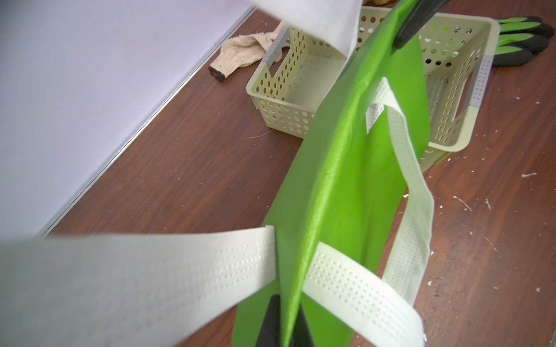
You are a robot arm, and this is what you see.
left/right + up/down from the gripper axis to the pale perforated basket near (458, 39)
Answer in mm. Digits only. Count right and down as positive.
+271, -144
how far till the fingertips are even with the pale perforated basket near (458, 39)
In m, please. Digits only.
0.293
